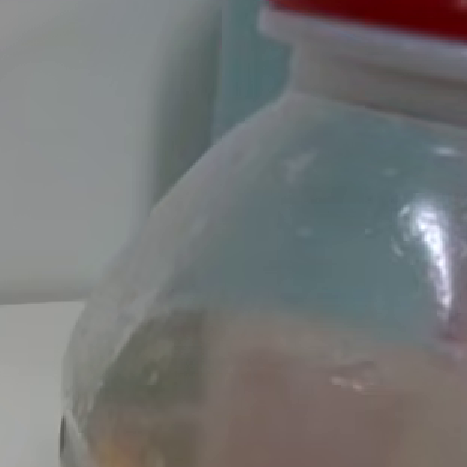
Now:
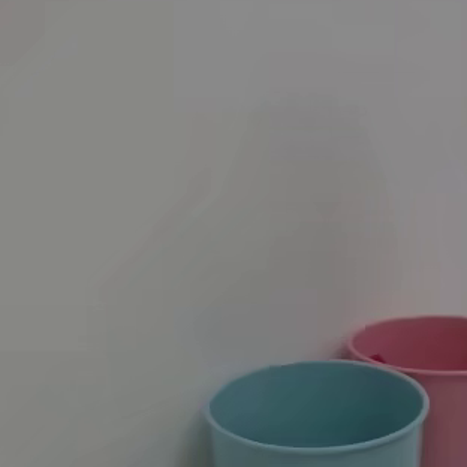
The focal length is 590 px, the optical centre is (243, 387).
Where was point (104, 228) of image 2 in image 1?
out of view
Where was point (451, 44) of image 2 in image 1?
out of view
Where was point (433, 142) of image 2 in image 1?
out of view
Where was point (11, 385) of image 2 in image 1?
out of view
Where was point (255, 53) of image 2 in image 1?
out of view
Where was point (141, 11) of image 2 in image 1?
out of view
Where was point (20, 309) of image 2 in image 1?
out of view
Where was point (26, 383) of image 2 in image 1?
out of view
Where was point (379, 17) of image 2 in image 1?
out of view
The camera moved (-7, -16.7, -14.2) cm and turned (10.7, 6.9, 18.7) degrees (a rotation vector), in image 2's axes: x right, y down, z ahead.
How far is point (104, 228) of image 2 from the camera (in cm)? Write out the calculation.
In image 1: out of view, so can't triangulate
Depth ≈ 39.8 cm
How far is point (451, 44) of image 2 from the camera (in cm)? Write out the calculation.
In image 1: out of view, so can't triangulate
Depth ≈ 57.2 cm
